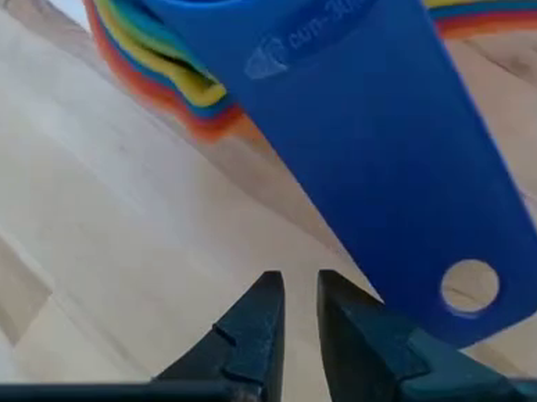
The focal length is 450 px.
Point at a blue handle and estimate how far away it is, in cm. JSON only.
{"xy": [322, 49], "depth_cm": 7.7}
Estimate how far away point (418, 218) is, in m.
0.087
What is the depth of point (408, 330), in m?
0.073
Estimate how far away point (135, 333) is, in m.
0.174
